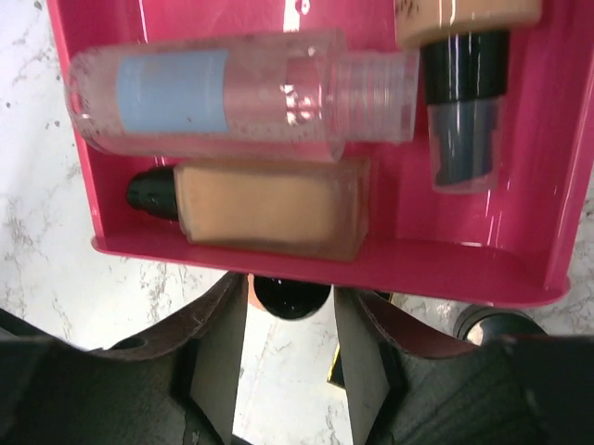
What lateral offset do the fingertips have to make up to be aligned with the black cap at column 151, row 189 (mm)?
55 to the left
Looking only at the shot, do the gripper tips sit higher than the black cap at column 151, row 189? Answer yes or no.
no
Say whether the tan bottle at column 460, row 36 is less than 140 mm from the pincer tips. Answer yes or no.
yes
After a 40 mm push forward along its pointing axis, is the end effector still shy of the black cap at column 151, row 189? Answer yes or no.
no
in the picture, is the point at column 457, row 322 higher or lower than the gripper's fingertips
lower
